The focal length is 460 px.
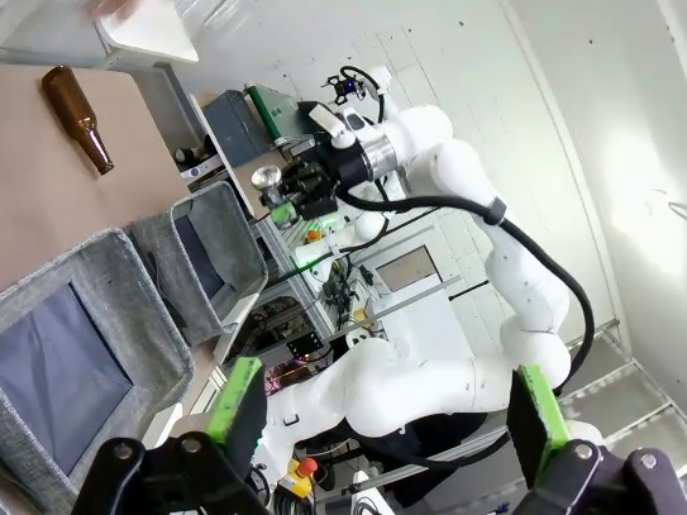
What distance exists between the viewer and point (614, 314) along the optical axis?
11.588 feet

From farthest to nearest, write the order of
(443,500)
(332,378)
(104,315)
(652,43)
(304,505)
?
(443,500)
(652,43)
(304,505)
(332,378)
(104,315)

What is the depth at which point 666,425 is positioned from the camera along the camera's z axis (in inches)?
104.48

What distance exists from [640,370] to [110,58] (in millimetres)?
4060

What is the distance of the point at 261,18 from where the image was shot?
9.775 feet

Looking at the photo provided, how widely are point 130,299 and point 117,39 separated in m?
0.787

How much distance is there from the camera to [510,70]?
9.911 feet

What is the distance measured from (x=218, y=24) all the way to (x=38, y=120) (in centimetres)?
290.2

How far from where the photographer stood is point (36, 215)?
501mm

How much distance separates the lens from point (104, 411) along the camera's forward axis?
0.480 metres

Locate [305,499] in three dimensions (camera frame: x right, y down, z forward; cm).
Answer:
(-9.5, 58.4, 100.4)

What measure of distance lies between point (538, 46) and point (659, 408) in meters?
2.852

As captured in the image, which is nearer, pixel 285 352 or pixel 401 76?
pixel 285 352

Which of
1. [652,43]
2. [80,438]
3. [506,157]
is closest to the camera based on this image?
[80,438]

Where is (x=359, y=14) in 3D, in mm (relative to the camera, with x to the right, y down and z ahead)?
(107, -1727, 2954)

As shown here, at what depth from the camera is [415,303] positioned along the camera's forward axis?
6.221ft

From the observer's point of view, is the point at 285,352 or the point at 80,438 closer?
the point at 80,438

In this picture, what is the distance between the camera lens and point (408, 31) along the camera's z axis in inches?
117.38

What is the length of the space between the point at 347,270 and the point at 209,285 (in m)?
1.732

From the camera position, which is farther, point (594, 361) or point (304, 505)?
point (594, 361)

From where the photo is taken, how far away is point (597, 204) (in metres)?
3.139

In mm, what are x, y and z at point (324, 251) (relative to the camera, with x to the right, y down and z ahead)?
(-89, -29, 2138)

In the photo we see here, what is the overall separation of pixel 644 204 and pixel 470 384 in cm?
246.0
